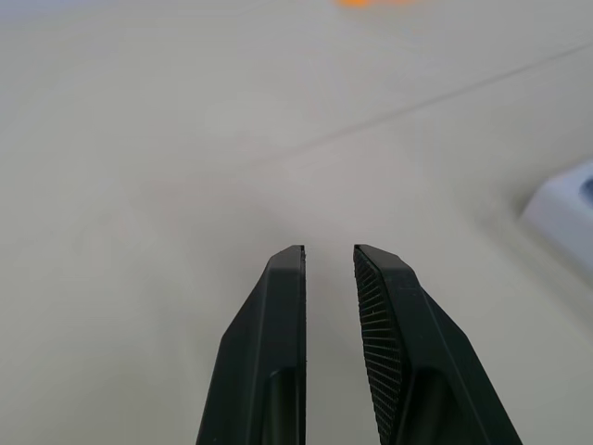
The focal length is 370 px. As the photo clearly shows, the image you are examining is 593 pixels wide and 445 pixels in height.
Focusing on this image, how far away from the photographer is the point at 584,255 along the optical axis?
0.183 meters

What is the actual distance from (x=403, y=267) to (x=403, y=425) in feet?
0.098

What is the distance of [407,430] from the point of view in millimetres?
64

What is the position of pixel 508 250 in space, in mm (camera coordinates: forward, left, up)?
(191, -112, -14)

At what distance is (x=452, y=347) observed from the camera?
6.2 centimetres

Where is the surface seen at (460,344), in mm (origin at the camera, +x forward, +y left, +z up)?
(63, -28, -21)

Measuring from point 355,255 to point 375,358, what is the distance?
0.029 meters

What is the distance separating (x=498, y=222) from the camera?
202 mm

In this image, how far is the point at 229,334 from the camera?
66 millimetres

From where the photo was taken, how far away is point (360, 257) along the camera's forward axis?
8.9 cm

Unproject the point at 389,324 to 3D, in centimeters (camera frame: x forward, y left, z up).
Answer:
(6.6, -1.7, -1.8)

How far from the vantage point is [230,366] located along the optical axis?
0.061 metres

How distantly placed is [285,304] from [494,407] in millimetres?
38

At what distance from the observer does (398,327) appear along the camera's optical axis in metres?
0.063

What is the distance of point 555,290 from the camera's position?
6.92 inches
